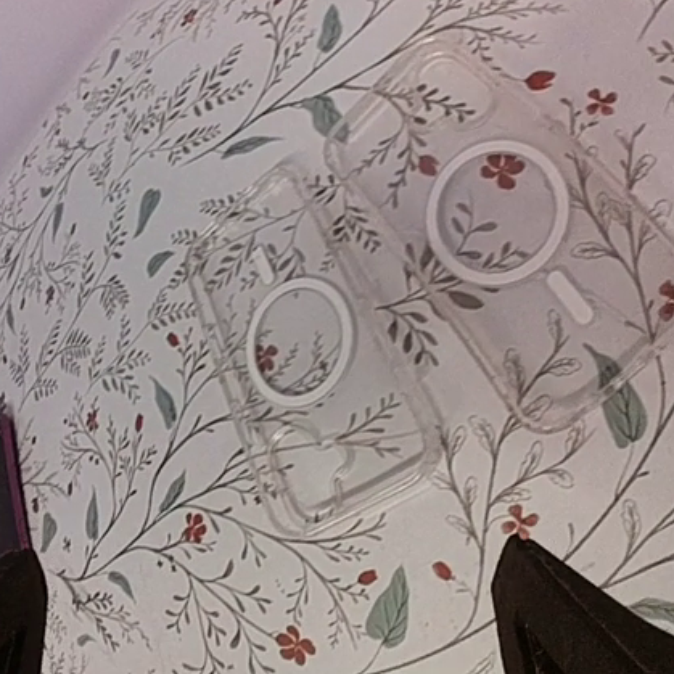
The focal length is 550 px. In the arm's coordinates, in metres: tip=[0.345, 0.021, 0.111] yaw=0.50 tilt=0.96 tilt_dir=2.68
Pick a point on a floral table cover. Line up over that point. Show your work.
Floral table cover: pixel (60, 314)
Spot straight below the gripper: (461, 521)
Offset right in the picture: about -0.266 m
Offset up in the picture: about 0.126 m
Picture right, in the arm's axes = (cos(yaw), sin(yaw)) = (cos(0.50), sin(0.50)) = (0.878, 0.479)
Picture up, in the arm's axes = (-sin(yaw), cos(yaw)) = (-0.479, 0.878)
Move = offset right * picture right + offset up * picture up = -0.266 * (0.878, 0.479) + 0.126 * (-0.479, 0.878) = (-0.294, -0.017) m
Target = tip + move = (0.345, 0.021) + (-0.294, -0.017) = (0.051, 0.004) m
Distance to move = sqrt((-0.294)^2 + (-0.017)^2) = 0.294 m
Lined up already (within 0.02 m)? 0.294 >= 0.02, so no
